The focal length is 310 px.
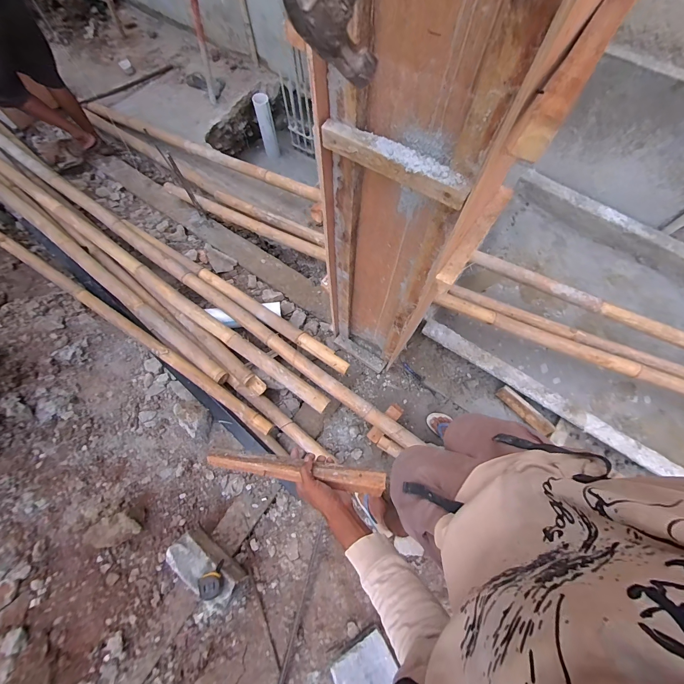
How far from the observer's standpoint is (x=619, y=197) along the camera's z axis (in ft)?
5.64

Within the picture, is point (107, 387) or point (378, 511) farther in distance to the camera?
point (107, 387)

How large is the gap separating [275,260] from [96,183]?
1456mm

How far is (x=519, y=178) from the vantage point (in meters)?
1.82

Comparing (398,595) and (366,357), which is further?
(366,357)

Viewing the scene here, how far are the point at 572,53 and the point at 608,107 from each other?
1.64 m

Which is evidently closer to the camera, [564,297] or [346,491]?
[346,491]

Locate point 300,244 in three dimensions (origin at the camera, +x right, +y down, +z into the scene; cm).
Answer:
(-22.2, -52.7, 166.8)

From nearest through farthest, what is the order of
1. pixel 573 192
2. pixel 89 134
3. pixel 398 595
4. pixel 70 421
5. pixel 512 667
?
1. pixel 512 667
2. pixel 398 595
3. pixel 70 421
4. pixel 573 192
5. pixel 89 134

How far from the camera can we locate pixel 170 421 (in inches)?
58.83

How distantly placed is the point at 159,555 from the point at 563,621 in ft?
5.51

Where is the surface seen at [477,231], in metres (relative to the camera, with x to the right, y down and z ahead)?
(0.327, -0.266, 0.743)

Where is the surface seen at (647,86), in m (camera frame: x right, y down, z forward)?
(1.338, -1.123, 1.351)

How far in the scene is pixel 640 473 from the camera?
1.40 meters

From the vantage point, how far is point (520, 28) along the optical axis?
0.34 m

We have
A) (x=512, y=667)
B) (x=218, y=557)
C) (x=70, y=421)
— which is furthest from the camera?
(x=70, y=421)

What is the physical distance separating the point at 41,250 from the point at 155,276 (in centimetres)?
82.5

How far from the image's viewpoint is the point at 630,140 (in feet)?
4.96

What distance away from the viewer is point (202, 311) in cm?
152.4

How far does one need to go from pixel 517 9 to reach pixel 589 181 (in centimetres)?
193.6

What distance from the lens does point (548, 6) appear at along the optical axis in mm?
319

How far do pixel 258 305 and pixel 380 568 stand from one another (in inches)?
51.34

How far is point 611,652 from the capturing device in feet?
0.56
